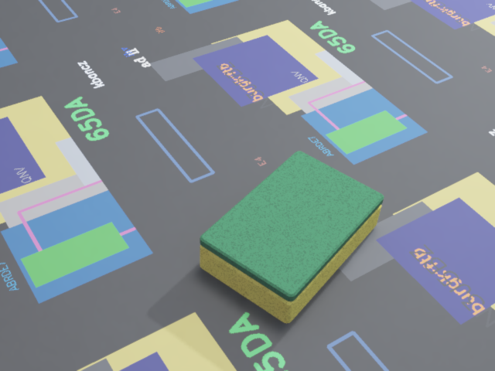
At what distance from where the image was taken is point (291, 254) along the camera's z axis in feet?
1.169

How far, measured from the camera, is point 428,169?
0.448 m

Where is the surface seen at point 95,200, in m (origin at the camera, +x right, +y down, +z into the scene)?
(-0.091, 0.009, 0.412)

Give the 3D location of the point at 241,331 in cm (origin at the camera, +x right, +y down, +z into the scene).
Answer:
(-0.3, 7.5, 35.1)

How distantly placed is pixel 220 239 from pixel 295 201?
0.051 meters

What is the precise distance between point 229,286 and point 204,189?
0.077 meters

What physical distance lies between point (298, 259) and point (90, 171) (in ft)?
0.498

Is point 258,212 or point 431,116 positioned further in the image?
point 431,116

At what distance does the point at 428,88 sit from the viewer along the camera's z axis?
51.2cm

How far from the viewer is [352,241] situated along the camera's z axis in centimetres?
37.9

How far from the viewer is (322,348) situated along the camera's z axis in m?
0.347

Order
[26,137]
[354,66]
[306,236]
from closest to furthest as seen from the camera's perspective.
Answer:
1. [306,236]
2. [26,137]
3. [354,66]

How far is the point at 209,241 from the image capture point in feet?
1.181

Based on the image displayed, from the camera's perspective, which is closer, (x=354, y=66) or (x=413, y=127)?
(x=413, y=127)

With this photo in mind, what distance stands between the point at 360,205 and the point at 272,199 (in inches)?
1.94

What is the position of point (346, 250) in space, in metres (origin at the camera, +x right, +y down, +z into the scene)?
(0.055, 0.035, 0.378)

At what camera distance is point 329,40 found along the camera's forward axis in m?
0.552

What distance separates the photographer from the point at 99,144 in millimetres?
448

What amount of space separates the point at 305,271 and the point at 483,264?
11.3cm

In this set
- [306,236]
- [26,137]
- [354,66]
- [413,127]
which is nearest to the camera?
[306,236]

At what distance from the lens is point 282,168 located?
0.403 metres

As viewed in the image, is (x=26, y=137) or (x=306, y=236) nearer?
(x=306, y=236)

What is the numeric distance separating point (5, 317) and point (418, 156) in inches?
10.74
